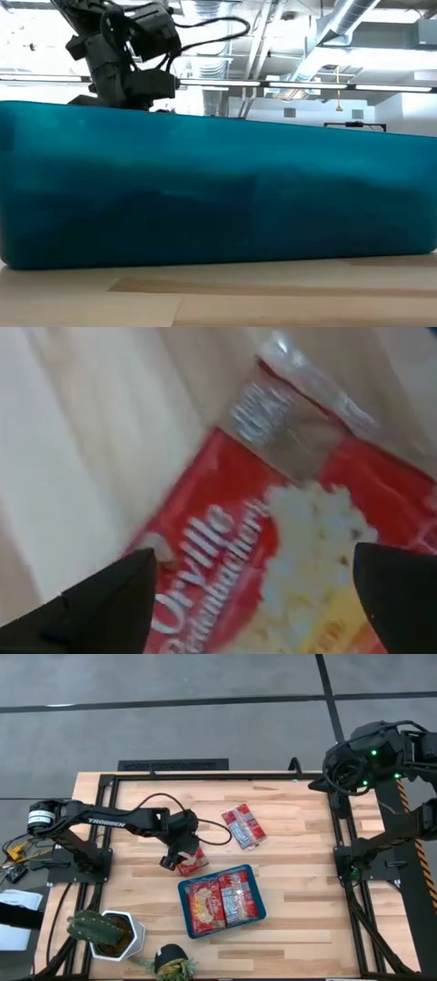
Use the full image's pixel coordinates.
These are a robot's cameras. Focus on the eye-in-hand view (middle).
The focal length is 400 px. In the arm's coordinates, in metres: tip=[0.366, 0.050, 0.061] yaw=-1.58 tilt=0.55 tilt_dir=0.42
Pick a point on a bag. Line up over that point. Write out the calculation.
Bag: at (293, 558)
Spot straight below the gripper: (263, 561)
Gap right in the image ≈ 0.009 m
Gap up in the image ≈ 0.001 m
Image right, in the arm's axes = (cos(yaw), sin(yaw)) = (cos(-1.58), sin(-1.58)) = (-0.009, -1.000)
Image up, in the arm's axes = (-sin(yaw), cos(yaw)) = (1.000, -0.009)
Move = gap right * image right + gap up * image up = 0.009 * (-0.009, -1.000) + 0.001 * (1.000, -0.009) = (0.001, -0.009) m
New position = tip + move = (0.366, 0.050) + (0.001, -0.009) = (0.367, 0.041) m
Length of the move = sqrt(0.001^2 + (-0.009)^2) = 0.009 m
Already lined up (within 0.02 m)? 0.009 < 0.02, so yes
